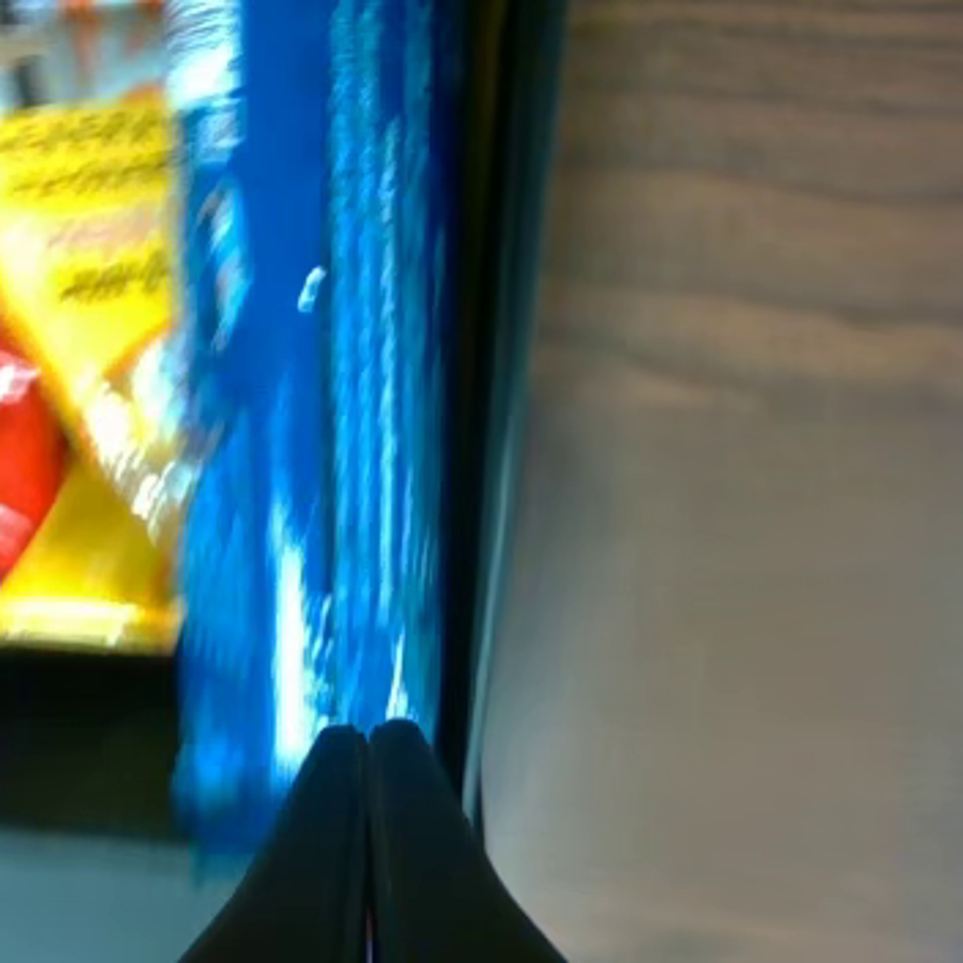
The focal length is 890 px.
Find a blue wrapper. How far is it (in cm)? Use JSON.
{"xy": [313, 86], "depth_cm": 11.4}
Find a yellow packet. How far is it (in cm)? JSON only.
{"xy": [15, 64], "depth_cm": 13.6}
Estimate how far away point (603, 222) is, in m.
0.188
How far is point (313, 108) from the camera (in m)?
0.115
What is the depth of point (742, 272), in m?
0.190
